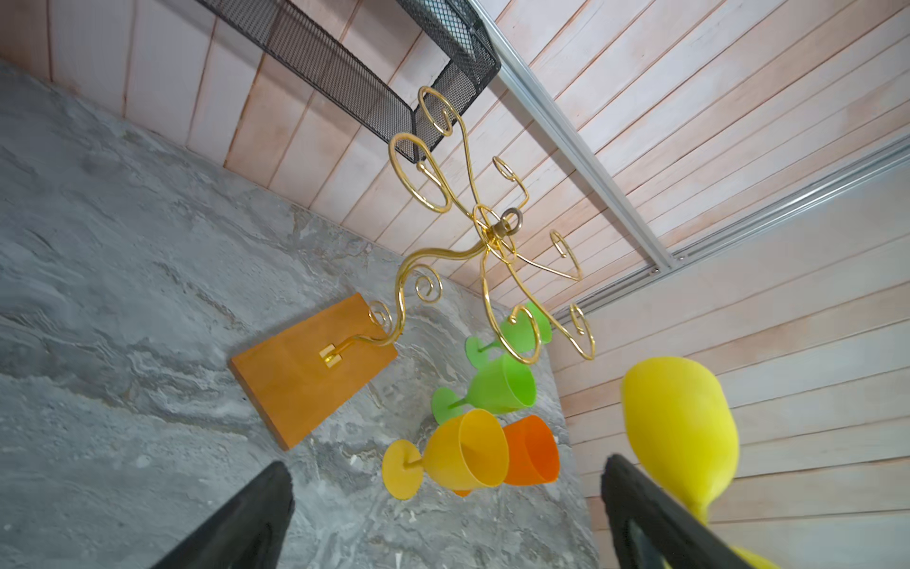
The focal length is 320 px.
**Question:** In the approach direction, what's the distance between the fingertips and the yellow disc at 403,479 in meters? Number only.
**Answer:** 0.230

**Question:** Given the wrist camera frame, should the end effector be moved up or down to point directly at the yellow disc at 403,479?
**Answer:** down

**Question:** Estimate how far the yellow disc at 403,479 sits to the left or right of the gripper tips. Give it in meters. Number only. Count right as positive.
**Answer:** -0.062

